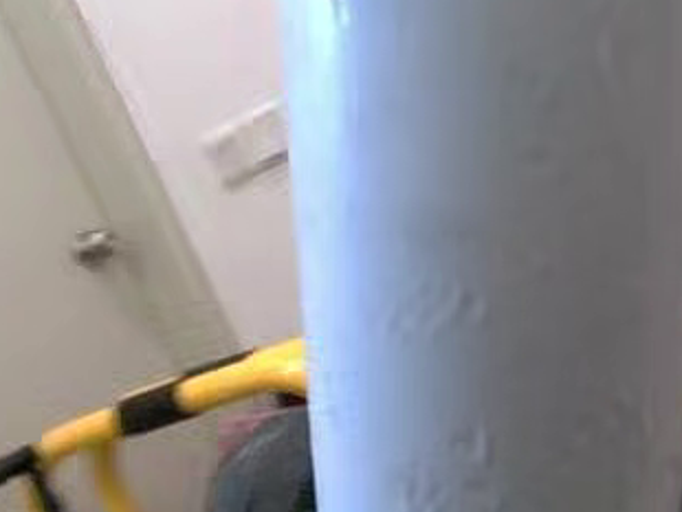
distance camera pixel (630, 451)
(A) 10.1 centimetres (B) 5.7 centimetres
B
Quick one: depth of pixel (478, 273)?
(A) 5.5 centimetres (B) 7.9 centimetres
A
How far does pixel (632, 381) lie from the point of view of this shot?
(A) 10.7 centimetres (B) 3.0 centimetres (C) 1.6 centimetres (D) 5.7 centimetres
D
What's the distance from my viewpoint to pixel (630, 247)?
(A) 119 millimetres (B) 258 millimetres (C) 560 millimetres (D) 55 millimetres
D
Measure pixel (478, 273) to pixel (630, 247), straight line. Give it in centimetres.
1.0 centimetres
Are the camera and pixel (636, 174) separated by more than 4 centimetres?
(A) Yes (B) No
A
